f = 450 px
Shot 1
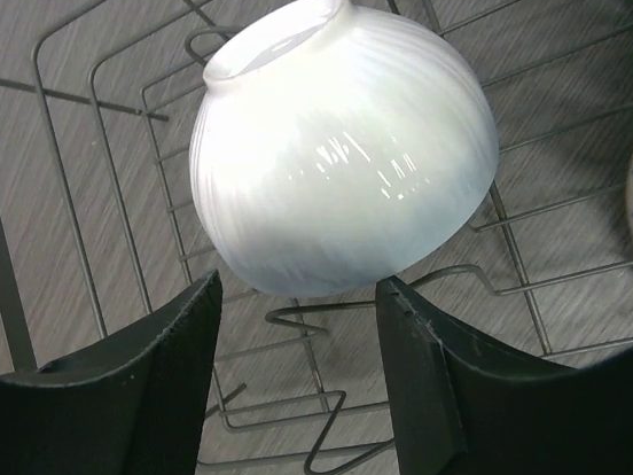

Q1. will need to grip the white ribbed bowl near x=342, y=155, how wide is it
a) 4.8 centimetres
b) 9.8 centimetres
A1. b) 9.8 centimetres

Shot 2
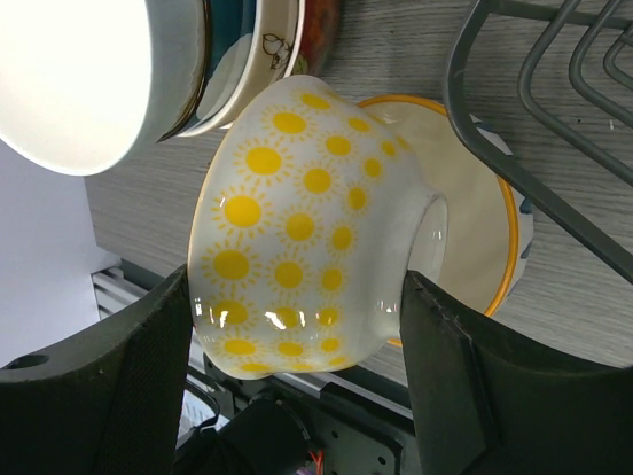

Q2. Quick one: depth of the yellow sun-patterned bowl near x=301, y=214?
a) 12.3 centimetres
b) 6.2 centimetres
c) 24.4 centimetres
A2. a) 12.3 centimetres

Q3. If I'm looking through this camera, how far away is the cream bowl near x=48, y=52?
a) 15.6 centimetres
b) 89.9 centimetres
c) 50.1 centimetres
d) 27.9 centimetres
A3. a) 15.6 centimetres

